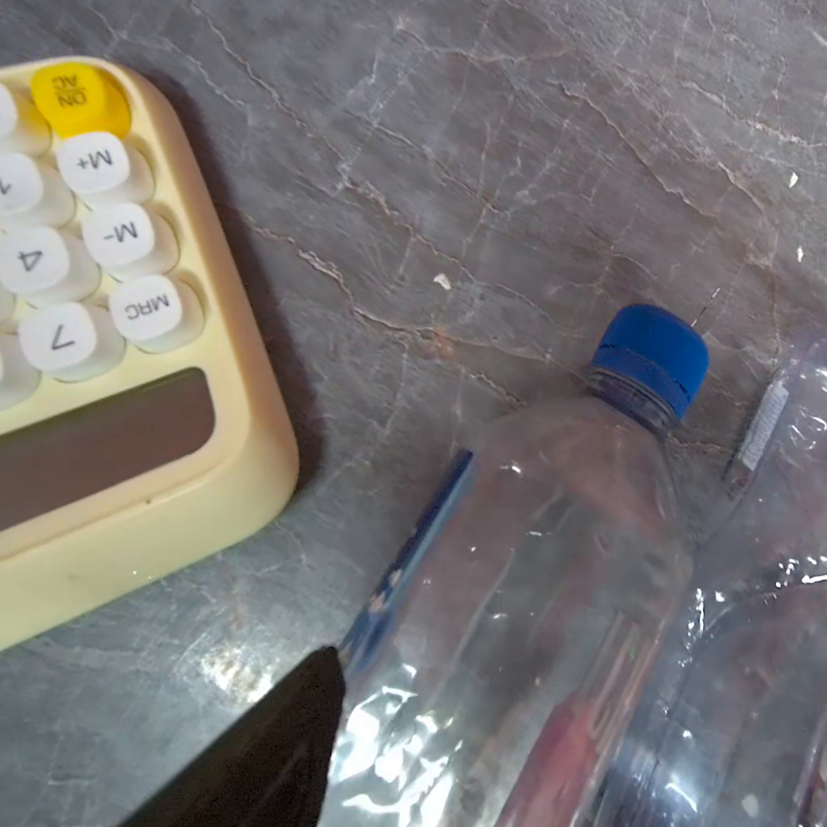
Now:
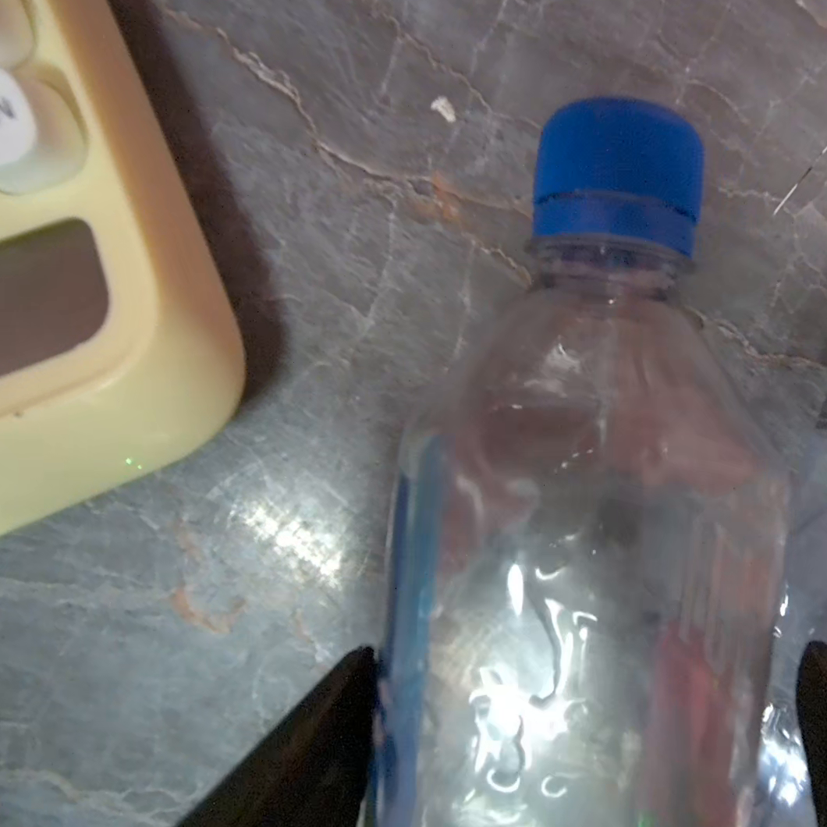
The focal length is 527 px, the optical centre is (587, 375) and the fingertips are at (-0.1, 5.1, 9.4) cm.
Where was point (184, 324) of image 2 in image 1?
[264, 434]
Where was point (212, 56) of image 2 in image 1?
[284, 255]
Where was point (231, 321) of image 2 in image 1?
[291, 433]
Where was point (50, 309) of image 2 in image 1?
[171, 429]
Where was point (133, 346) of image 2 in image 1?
[231, 450]
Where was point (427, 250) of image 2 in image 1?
[430, 378]
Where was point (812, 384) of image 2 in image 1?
[723, 464]
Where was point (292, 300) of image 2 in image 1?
[330, 418]
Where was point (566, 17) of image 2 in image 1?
[526, 219]
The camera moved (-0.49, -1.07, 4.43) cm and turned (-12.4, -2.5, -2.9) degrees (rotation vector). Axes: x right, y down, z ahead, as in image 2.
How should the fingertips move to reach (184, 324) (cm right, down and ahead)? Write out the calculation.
Match in image 1: (264, 434)
Lens distortion: small
With the camera's turn undone = (264, 434) rotated by (12.4, 2.5, 2.9) degrees = (294, 304)
Disparity in x = 294 - 184 = 110 px
Pixels from centre = 294 - 587 = -293 px
Depth = (focal length * move right - pixels from centre * move ahead) / disparity = (527 * (-0.49) - (-293) * 4.43) / 110 = (-258.23 - (-1297.99)) / 110 = 1039.76 / 110 = 9.5 cm
Right of the camera = (x - centre x) * depth / focal length = (184 - 587) * 9.5 / 527 = -7.3 cm
Down from the camera = (y - centre y) * depth / focal length = (324 - 375) * 9.5 / 527 = -0.9 cm
Offset = (right, down, depth) - fingertips = (-7.3, -0.9, 9.5) - (-0.1, 5.1, 9.4) = (-7.2, -6.0, 0.1) cm
Between the fingers? no
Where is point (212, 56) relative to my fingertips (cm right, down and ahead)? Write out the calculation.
Match in image 1: (284, 255)
Lens distortion: small
With the camera's turn undone = (284, 255) rotated by (12.4, 2.5, 2.9) degrees = (301, 115)
Disparity in x = 301 - 212 = 89 px
Pixels from centre = 301 - 587 = -286 px
Depth = (focal length * move right - pixels from centre * move ahead) / disparity = (527 * (-0.49) - (-286) * 4.43) / 89 = (-258.23 - (-1266.98)) / 89 = 1008.75 / 89 = 11.3 cm
Right of the camera ≈ -8.1 cm
Down from the camera ≈ -6.4 cm
Offset = (right, down, depth) - fingertips = (-8.1, -6.4, 11.3) - (-0.1, 5.1, 9.4) = (-8.0, -11.5, 1.9) cm
Between the fingers? no
